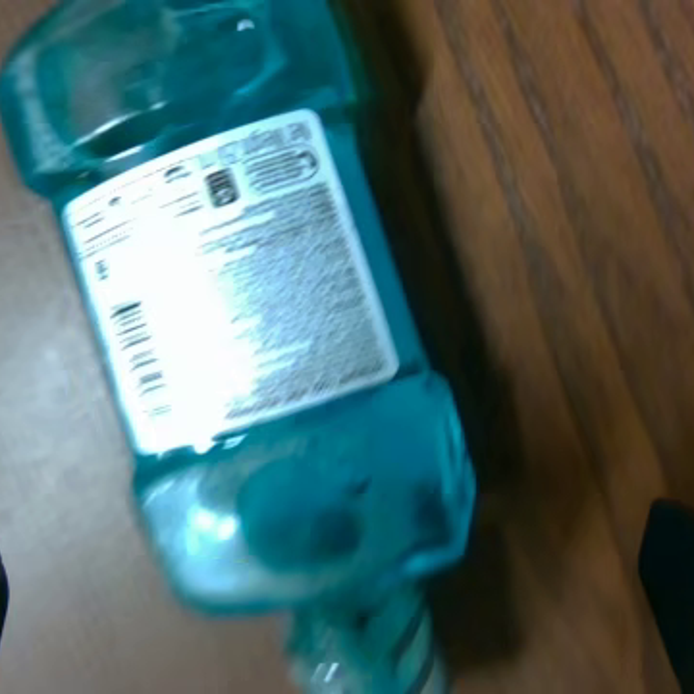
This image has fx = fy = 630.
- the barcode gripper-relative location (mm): 34 to the left, 18 up, 43 forward
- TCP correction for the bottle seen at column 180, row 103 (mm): 25 to the left, 63 up
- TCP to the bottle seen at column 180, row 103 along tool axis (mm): 60
